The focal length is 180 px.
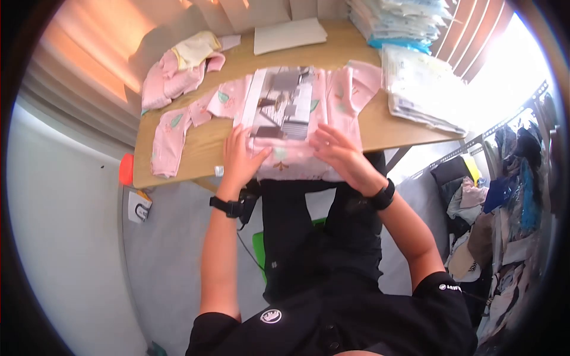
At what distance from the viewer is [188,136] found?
19.49 inches

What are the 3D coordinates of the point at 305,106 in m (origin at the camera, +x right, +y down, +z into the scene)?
(0.045, -0.167, 0.444)

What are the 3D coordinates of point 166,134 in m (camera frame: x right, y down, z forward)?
(-0.412, -0.128, 0.512)

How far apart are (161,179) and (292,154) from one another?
1.368 feet

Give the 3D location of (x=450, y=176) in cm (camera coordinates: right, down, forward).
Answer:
(110.2, 3.4, 86.4)

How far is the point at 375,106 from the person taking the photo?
0.41m

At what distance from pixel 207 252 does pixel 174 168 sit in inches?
10.95

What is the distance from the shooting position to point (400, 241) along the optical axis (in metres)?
0.31

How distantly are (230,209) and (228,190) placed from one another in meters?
0.04

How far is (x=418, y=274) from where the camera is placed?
25.0cm

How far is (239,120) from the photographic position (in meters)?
0.47

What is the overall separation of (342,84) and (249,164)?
0.33m

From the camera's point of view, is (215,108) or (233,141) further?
(215,108)

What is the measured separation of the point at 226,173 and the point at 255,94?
248 mm

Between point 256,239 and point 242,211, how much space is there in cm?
36.7

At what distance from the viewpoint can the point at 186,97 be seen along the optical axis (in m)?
0.55

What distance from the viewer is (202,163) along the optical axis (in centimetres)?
45.4

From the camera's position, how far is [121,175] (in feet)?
4.91

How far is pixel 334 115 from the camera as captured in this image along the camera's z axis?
427 mm
